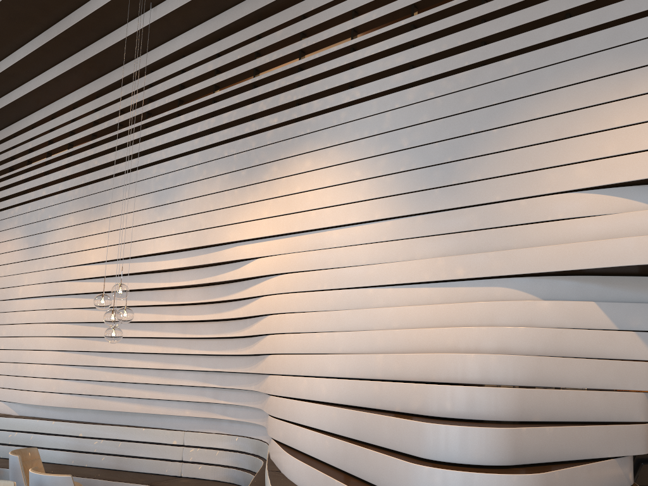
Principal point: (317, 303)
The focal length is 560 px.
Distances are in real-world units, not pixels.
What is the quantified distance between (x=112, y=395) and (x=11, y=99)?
187 inches

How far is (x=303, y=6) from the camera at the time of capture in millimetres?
5338

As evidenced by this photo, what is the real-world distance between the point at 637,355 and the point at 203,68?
5134 millimetres

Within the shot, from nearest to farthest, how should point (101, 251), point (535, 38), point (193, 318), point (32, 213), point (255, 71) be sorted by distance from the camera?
point (535, 38), point (255, 71), point (193, 318), point (101, 251), point (32, 213)

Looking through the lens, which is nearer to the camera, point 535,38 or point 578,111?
point 578,111

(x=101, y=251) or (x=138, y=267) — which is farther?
(x=101, y=251)

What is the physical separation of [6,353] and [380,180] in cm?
622

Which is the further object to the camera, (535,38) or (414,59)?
(414,59)

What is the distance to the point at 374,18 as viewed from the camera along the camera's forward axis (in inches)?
189

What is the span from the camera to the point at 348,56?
4.84 metres

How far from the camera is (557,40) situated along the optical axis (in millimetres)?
3813

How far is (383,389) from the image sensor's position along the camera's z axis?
3411mm

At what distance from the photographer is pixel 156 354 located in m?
6.58

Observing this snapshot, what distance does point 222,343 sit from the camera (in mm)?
6003

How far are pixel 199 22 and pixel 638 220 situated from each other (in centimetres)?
497

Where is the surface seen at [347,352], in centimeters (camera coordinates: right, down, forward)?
(23, 38, 424)

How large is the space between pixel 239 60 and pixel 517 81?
312cm

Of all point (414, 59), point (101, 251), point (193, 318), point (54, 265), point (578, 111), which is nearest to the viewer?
point (578, 111)

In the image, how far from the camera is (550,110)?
3737mm

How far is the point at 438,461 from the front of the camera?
2694 millimetres

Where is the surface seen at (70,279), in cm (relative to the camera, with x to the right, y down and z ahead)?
(-316, -31, 715)

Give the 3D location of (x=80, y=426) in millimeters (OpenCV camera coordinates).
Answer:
(-2977, 1548, 6995)

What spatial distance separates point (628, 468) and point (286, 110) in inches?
157
